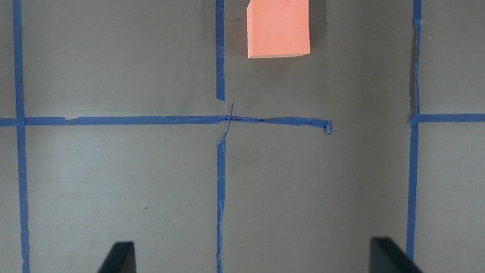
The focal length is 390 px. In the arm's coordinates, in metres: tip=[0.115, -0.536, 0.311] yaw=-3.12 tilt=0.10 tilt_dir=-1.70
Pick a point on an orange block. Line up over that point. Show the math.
Orange block: at (278, 21)
Spot straight below the gripper: (230, 155)
Offset right in the picture ≈ 0.052 m
Offset up in the picture ≈ 0.149 m
Picture right, in the arm's axes = (cos(yaw), sin(yaw)) = (cos(-3.12), sin(-3.12)) = (-1.000, -0.022)
Picture up, in the arm's axes = (-sin(yaw), cos(yaw)) = (0.022, -1.000)
Move = offset right · picture right + offset up · picture up = 0.052 · (-1.000, -0.022) + 0.149 · (0.022, -1.000) = (-0.049, -0.150) m
Goal = tip + move = (0.115, -0.536) + (-0.049, -0.150) = (0.066, -0.686) m
Length of the move = √((-0.049)² + (-0.150)²) = 0.158 m
Already lined up (within 0.02 m)? 0.158 ≥ 0.02, so no
